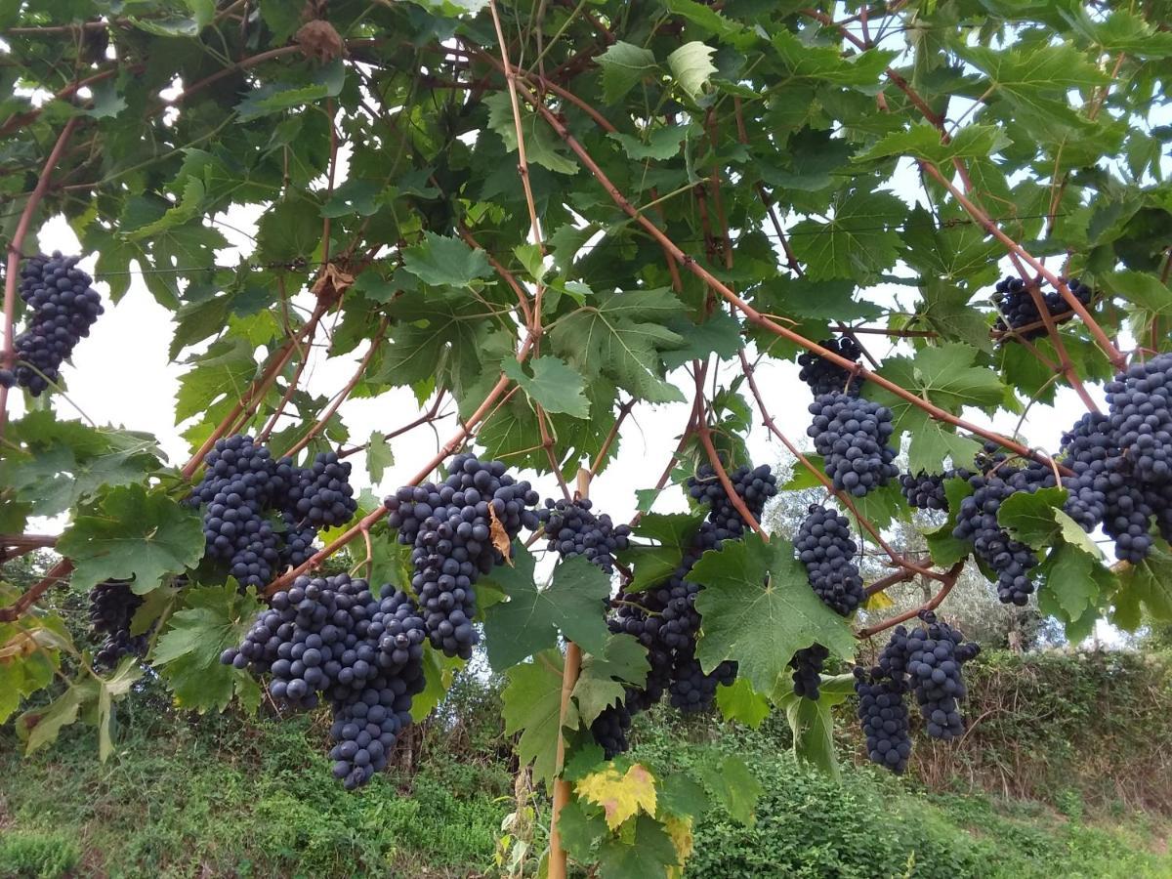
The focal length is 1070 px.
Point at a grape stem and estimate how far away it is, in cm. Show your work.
Location: (752, 313)
Endpoints: (523, 93), (1048, 463)
Apparent size = √((1048 - 523)² + (463 - 93)²) = 642 px
Actual size ≈ 53.4 cm
Depth = focal length × actual size / apparent size = 1070 × 53.4 / 642 = 89.0 cm
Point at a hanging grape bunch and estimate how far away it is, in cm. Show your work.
Location: (340, 663)
Endpoints: (288, 588), (394, 743)
Apparent size = √((394 - 288)² + (743 - 588)²) = 188 px
Actual size ≈ 12.9 cm
Depth = focal length × actual size / apparent size = 1070 × 12.9 / 188 = 73.4 cm
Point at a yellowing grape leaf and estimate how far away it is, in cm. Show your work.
Location: (619, 792)
Endpoints: (574, 790), (654, 795)
Apparent size = √((654 - 574)² + (795 - 790)²) = 80 px
Actual size ≈ 7.1 cm
Depth = focal length × actual size / apparent size = 1070 × 7.1 / 80 = 95.0 cm
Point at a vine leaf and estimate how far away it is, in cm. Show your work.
Location: (761, 610)
Endpoints: (701, 558), (851, 657)
Apparent size = √((851 - 701)² + (657 - 558)²) = 180 px
Actual size ≈ 15.1 cm
Depth = focal length × actual size / apparent size = 1070 × 15.1 / 180 = 89.8 cm
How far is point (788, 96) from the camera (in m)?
1.03
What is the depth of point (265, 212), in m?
1.10
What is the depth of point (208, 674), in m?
0.84
